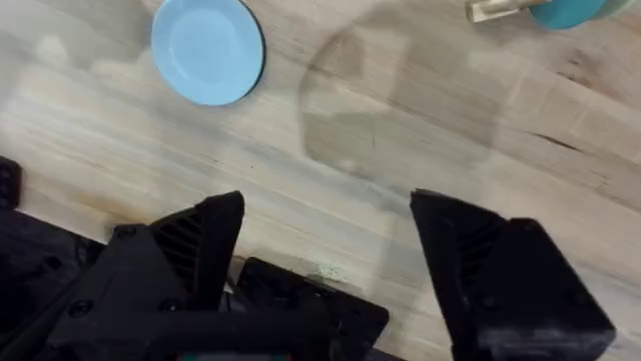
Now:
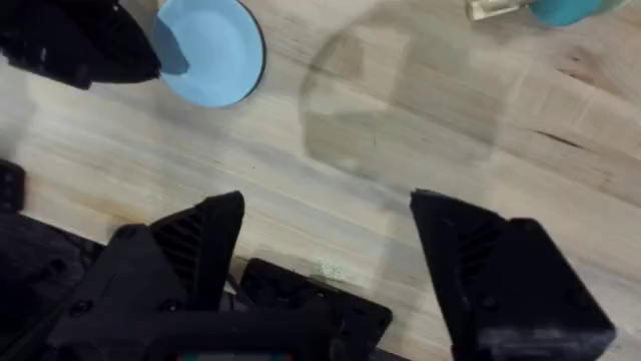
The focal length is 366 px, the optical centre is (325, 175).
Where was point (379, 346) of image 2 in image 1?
[375, 346]
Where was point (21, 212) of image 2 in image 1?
[17, 208]
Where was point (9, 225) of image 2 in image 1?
[5, 222]
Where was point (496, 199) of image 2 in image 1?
[494, 200]
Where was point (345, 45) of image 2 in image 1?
[344, 45]
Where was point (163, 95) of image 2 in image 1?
[163, 94]
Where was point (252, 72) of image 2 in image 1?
[252, 71]
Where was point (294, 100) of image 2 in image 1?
[294, 100]
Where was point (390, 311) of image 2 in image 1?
[387, 311]
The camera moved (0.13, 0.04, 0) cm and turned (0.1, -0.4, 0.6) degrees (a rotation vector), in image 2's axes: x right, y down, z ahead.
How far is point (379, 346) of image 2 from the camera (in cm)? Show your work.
Same point in image 1: (375, 346)
Lens distortion: small
Corrected for the turn = (375, 346) rotated by (-0.1, 0.4, -0.6) degrees = (379, 346)
Parallax in x = 379 - 379 = 0 px, too small to triangulate
Depth ≈ 50.7 cm
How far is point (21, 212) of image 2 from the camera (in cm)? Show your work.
Same point in image 1: (17, 208)
Lens distortion: small
Corrected for the turn = (17, 208) rotated by (-0.1, 0.4, -0.6) degrees = (22, 212)
Parallax in x = 22 - 21 = 1 px, too small to triangulate
Depth ≈ 47.6 cm
